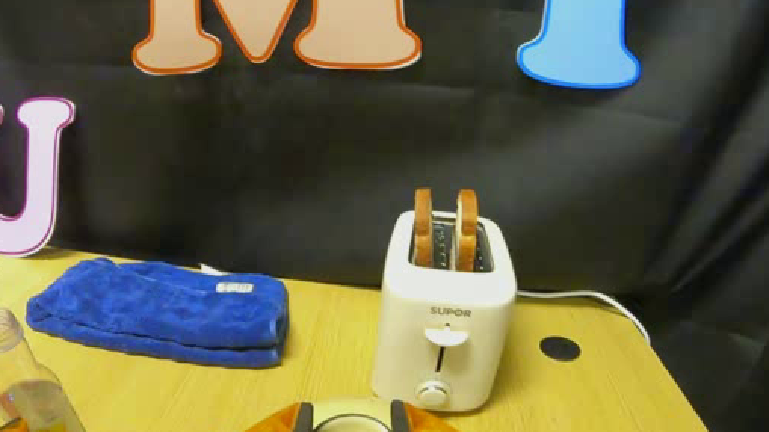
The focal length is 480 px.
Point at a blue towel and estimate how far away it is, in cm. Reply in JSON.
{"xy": [162, 311], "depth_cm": 55.8}
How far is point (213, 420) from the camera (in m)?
0.428
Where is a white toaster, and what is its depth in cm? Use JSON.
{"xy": [444, 304], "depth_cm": 40.1}
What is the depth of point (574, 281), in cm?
63.2
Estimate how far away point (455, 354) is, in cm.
41.4
